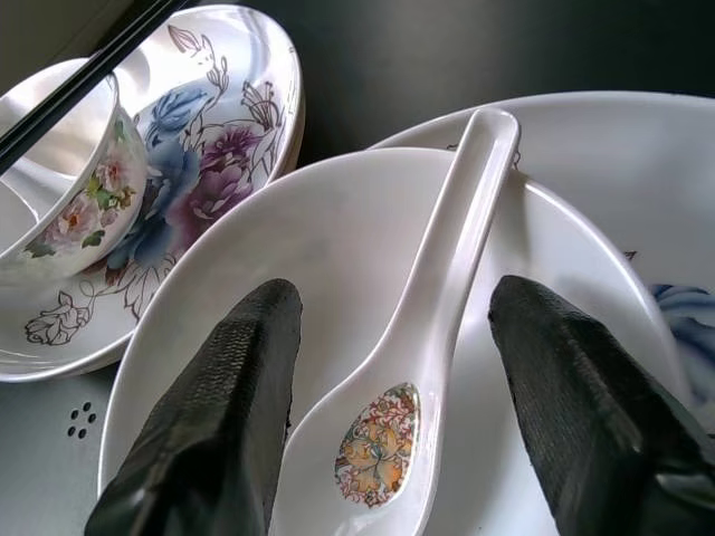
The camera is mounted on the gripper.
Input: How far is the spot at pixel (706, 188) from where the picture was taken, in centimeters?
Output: 12 centimeters
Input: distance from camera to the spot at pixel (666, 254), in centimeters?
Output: 13 centimeters
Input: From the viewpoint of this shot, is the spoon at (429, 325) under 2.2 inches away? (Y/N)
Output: N
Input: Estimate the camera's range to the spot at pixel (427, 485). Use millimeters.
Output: 110 millimeters
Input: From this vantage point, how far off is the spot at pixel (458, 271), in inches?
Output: 5 inches
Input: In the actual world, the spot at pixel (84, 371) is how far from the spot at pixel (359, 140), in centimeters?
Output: 15 centimeters
